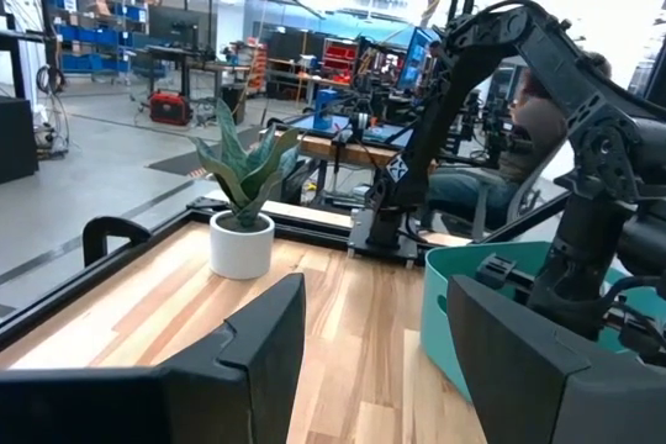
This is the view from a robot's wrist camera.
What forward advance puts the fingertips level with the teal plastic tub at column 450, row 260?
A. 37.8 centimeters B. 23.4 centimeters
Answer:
A
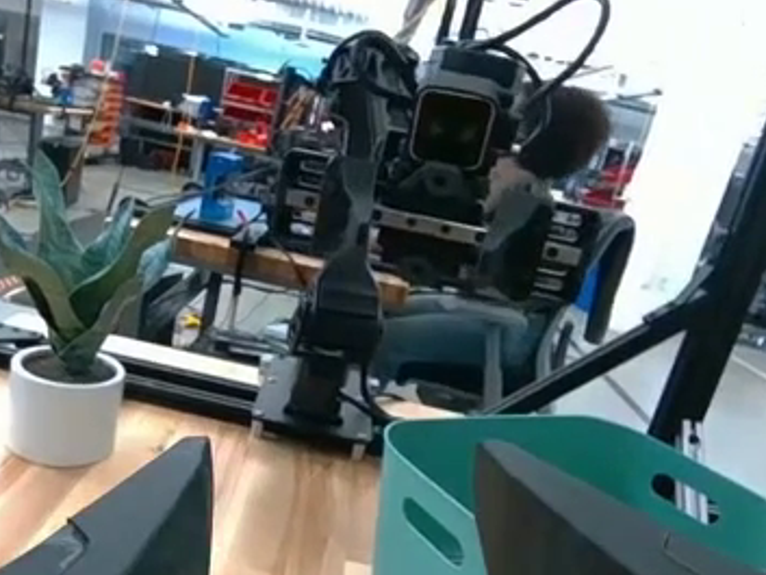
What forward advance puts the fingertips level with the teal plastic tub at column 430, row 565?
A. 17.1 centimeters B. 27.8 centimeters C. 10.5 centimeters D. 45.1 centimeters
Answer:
B
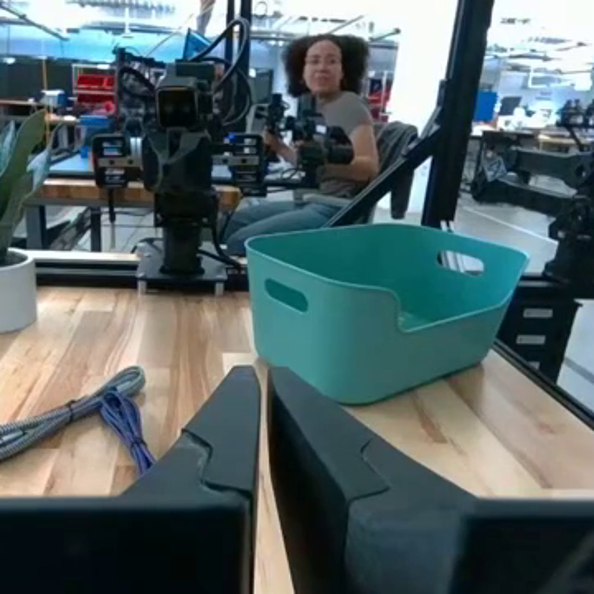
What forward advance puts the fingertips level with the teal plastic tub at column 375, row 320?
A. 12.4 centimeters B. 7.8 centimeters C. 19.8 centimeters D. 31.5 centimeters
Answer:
D
